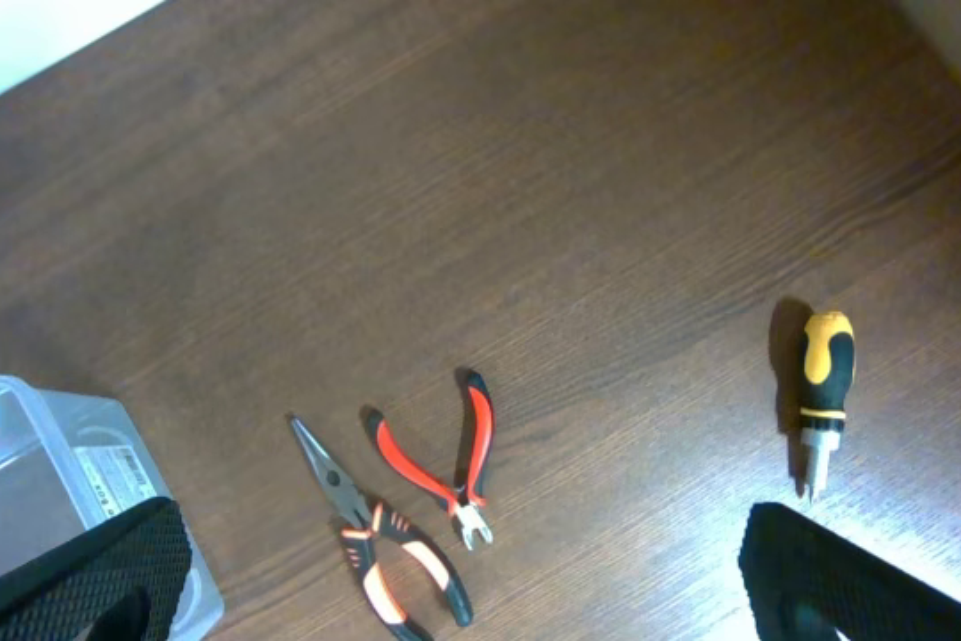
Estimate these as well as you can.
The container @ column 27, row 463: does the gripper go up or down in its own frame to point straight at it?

down

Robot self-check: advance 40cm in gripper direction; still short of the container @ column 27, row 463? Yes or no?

no

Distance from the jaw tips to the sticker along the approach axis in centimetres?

18.9cm

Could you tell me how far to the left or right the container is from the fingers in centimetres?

left: 29.4cm

